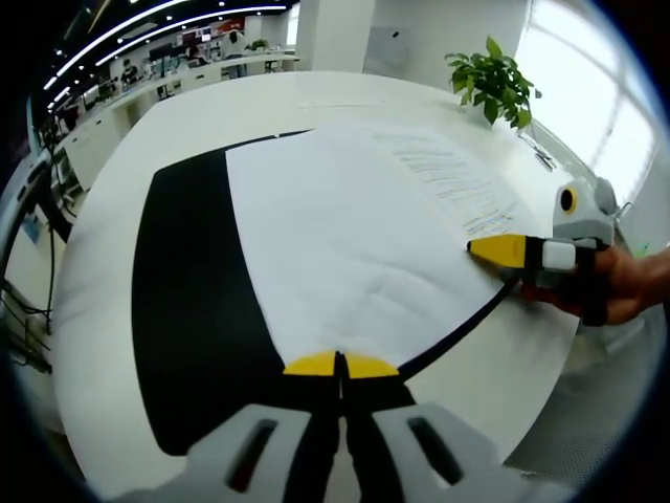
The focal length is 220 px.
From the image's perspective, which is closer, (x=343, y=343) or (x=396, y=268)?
(x=343, y=343)

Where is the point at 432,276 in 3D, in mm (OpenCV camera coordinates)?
(72, 19, 155)

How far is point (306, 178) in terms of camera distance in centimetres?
21.3

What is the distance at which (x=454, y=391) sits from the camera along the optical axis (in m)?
0.111

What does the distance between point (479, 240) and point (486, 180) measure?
0.183 m

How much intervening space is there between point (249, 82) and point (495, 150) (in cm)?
80.4

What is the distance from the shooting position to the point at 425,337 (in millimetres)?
129

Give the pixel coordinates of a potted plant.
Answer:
(492,79)

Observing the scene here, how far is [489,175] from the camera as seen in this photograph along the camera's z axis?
0.283m

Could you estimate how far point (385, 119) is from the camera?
1.218 ft

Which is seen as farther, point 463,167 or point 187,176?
point 463,167

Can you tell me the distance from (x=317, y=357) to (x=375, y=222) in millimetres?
120

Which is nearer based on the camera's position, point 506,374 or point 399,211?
point 506,374

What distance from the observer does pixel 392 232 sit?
7.03 inches

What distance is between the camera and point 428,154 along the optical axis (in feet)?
0.914

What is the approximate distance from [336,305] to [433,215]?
0.130m

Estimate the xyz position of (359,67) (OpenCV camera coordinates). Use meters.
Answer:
(0.300, -2.495, 2.213)

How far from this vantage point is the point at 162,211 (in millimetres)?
173
